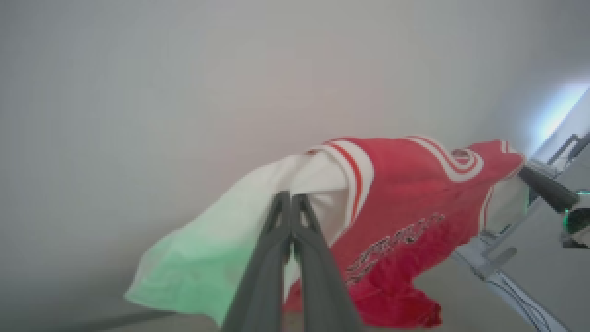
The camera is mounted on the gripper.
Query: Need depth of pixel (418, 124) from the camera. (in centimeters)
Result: 42.9 centimeters
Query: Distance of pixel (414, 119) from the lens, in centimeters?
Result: 41.6 centimeters
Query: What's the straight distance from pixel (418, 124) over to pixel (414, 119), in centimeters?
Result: 2.0 centimeters
